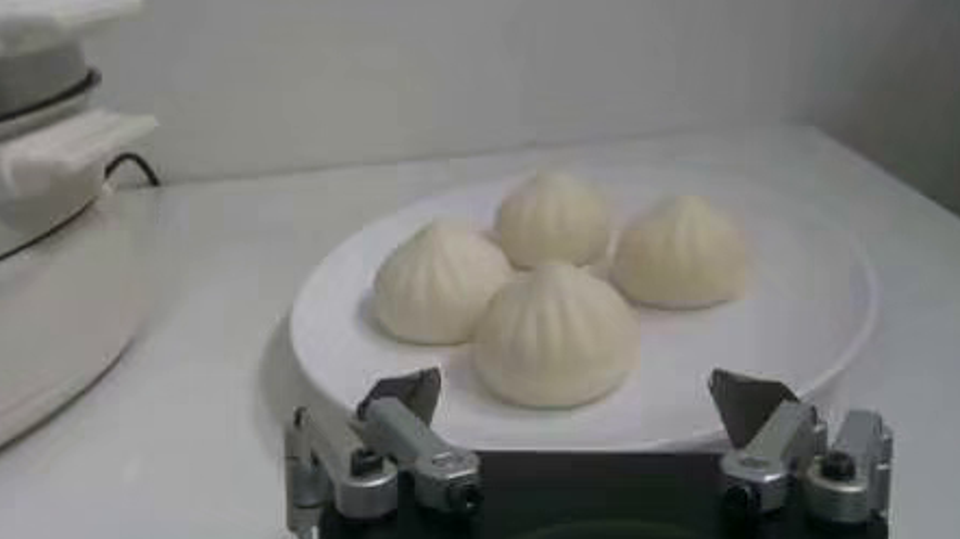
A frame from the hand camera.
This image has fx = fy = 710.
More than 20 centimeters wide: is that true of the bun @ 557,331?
nope
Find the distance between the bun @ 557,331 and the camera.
31.3 centimeters
